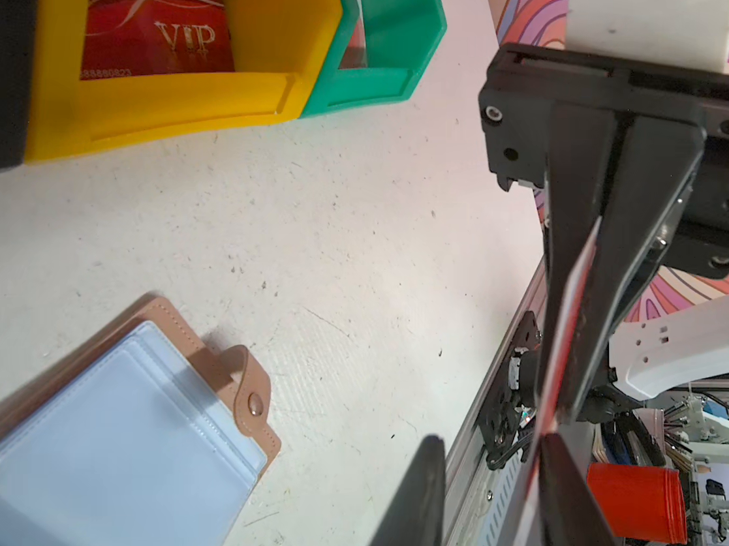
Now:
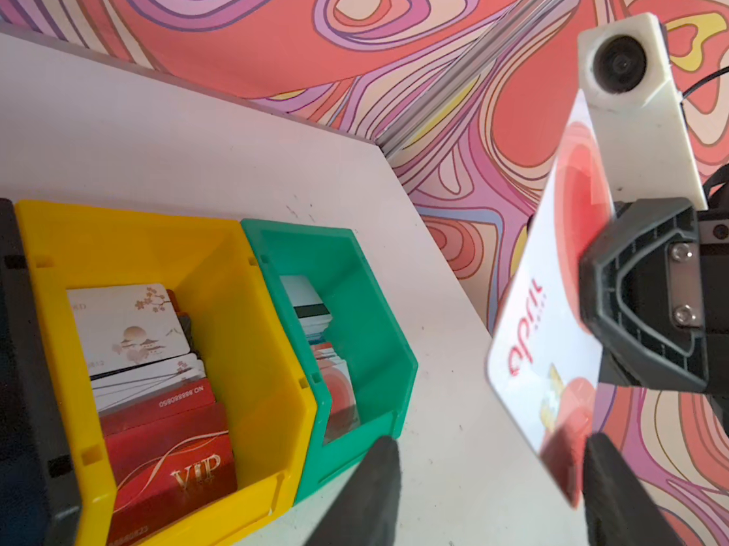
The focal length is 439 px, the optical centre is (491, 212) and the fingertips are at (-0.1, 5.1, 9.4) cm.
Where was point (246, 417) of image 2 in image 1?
out of view
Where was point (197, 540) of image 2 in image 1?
[193, 105]
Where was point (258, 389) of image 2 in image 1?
out of view
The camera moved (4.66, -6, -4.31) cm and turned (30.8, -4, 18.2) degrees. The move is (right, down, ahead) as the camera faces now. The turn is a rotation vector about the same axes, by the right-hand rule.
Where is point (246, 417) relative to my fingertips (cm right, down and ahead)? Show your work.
Match in image 1: out of view, so can't triangulate
Estimated depth: about 29.1 cm
Right of the camera: about -16.3 cm
Down from the camera: about 12.7 cm
From the fingertips = (right, down, depth) - fingertips = (-16.3, 12.7, 29.1) - (-0.1, 5.1, 9.4) = (-16.2, 7.6, 19.7) cm
Between the fingers? no
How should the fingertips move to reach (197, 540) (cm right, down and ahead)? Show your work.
Match in image 1: (193, 105)
Lens distortion: small, but non-square pixels can throw off triangulation
Estimated depth: about 22.7 cm
Right of the camera: about -15.2 cm
Down from the camera: about 15.9 cm
From the fingertips = (right, down, depth) - fingertips = (-15.2, 15.9, 22.7) - (-0.1, 5.1, 9.4) = (-15.1, 10.8, 13.3) cm
Between the fingers? no
